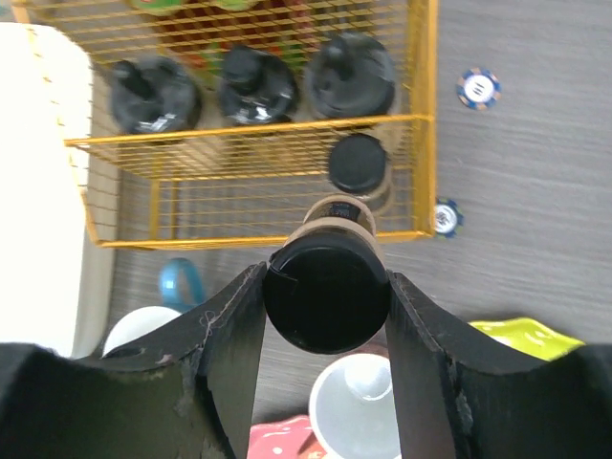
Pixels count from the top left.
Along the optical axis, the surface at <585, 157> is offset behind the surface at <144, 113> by 0.077 metres.
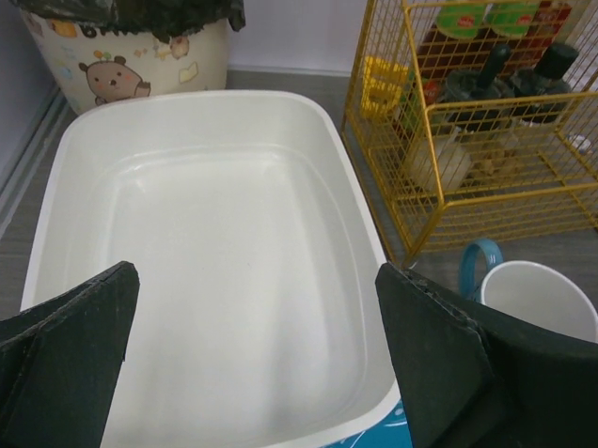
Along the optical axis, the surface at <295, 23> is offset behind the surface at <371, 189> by 0.105 metres.
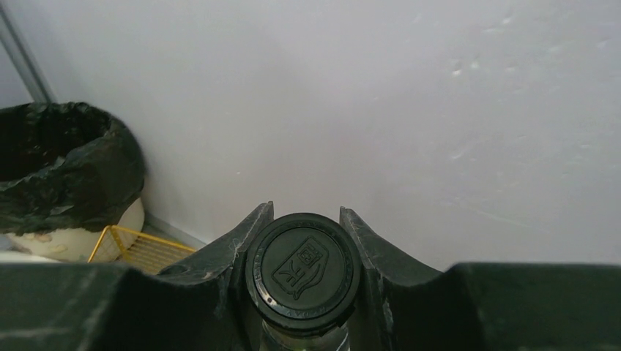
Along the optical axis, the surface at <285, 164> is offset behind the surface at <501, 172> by 0.136 metres.
